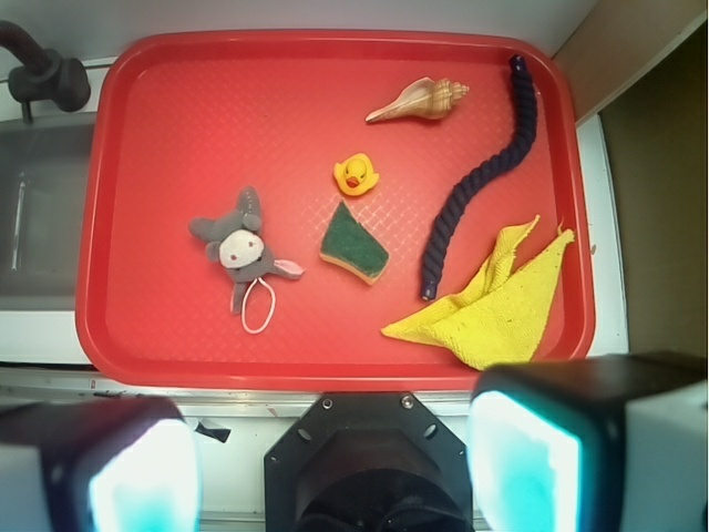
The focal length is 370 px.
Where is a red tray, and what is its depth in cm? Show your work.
Pixel: (166, 79)
Opposite edges: (84, 211), (584, 211)
Size in the image = 584 - 84 = 500 px
Physical size ≈ 41.1 cm
Distance = focal length × physical size / size in the image = 370 × 41.1 / 500 = 30.4 cm
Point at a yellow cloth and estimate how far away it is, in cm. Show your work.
Pixel: (493, 306)
Opposite edges: (473, 277), (535, 351)
Size in the image = √((535 - 473)² + (351 - 277)²) = 97 px
Physical size ≈ 7.3 cm
Distance = focal length × physical size / size in the image = 370 × 7.3 / 97 = 27.8 cm
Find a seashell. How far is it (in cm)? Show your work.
Pixel: (421, 102)
Opposite edges: (416, 81), (418, 117)
Size in the image = √((418 - 416)² + (117 - 81)²) = 36 px
Physical size ≈ 3.0 cm
Distance = focal length × physical size / size in the image = 370 × 3.0 / 36 = 30.8 cm
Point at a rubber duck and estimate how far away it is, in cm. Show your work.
Pixel: (355, 174)
Opposite edges: (337, 185), (373, 168)
Size in the image = √((373 - 337)² + (185 - 168)²) = 40 px
Physical size ≈ 3.3 cm
Distance = focal length × physical size / size in the image = 370 × 3.3 / 40 = 30.5 cm
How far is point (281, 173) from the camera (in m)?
0.309
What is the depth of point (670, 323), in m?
0.257
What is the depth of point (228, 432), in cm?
28.6
